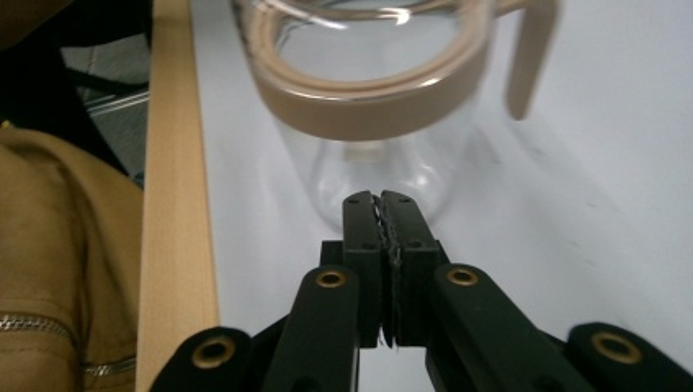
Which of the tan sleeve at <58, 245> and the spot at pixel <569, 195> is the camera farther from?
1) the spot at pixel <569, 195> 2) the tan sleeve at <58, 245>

2

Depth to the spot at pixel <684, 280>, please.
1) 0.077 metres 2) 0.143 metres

2

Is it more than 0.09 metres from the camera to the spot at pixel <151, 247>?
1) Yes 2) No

1

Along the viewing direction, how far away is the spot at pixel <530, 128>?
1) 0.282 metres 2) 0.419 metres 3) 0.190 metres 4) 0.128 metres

3

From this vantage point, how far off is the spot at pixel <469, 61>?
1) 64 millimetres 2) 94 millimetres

2

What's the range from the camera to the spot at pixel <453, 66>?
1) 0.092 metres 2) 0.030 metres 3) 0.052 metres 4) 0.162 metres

1

